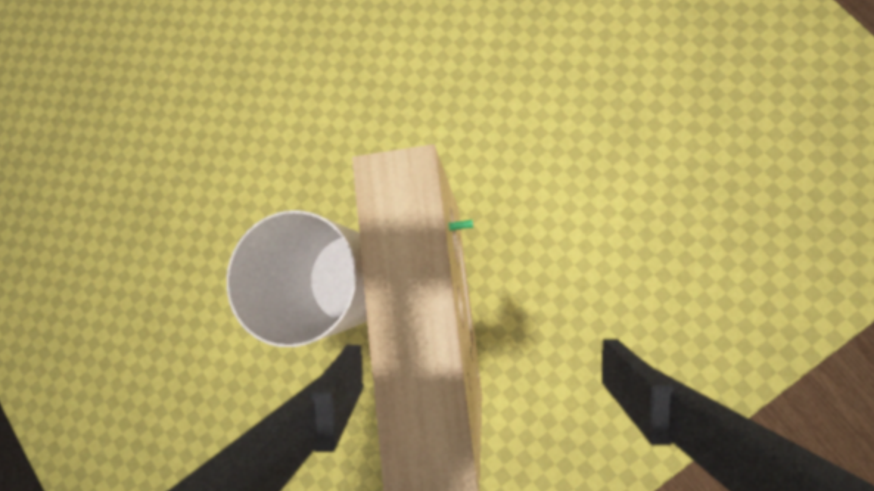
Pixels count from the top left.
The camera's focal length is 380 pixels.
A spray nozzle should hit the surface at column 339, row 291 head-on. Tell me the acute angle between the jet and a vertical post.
About 0°

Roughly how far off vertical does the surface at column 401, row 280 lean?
About 90°

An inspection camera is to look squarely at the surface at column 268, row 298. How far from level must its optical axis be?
About 0°

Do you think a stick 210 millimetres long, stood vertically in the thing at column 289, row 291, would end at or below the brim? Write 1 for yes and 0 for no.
0

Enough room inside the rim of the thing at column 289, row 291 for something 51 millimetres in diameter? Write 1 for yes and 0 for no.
1

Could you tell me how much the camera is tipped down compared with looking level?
About 81°

